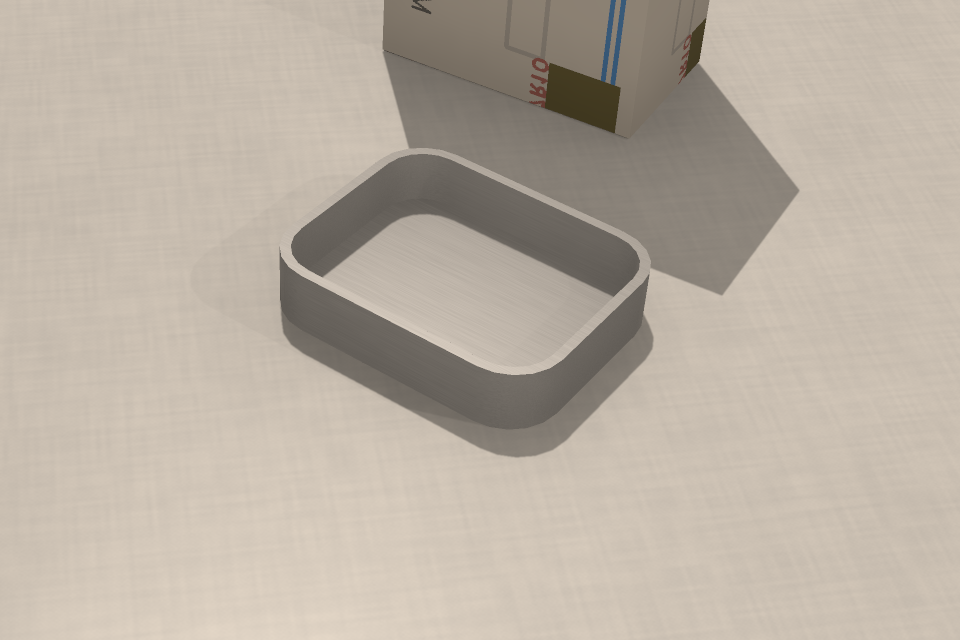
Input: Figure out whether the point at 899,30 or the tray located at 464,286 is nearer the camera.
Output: tray located at 464,286
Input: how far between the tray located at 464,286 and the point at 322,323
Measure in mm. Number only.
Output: 47
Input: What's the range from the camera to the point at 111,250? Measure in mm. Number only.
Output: 543
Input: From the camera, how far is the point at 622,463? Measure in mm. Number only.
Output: 488
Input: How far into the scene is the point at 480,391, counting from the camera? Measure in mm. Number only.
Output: 489
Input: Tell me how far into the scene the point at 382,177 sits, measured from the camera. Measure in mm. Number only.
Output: 552
